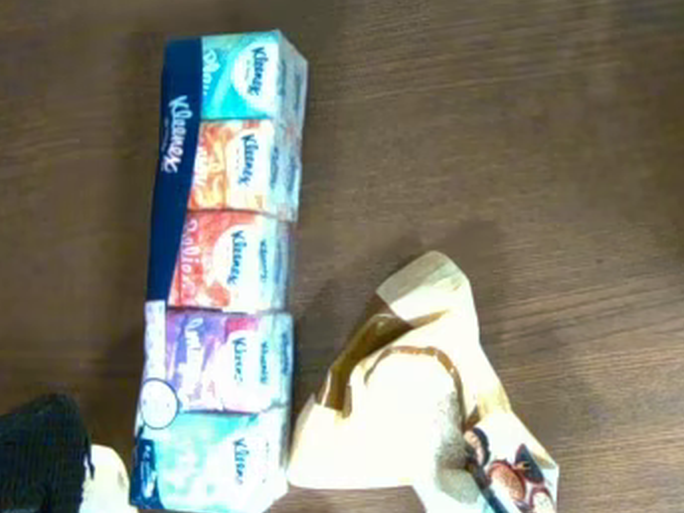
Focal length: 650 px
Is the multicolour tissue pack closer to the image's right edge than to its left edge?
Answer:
No
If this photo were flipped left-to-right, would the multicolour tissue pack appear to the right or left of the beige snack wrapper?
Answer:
Right
